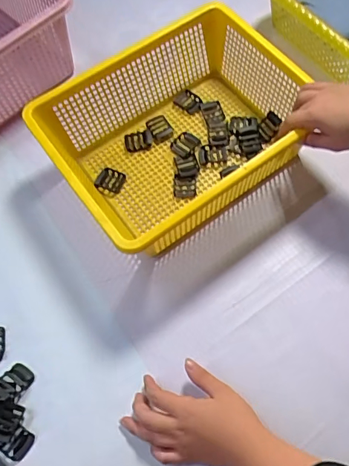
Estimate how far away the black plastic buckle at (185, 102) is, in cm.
62.0
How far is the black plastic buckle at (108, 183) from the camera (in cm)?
56.6
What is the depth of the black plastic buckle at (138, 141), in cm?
59.4
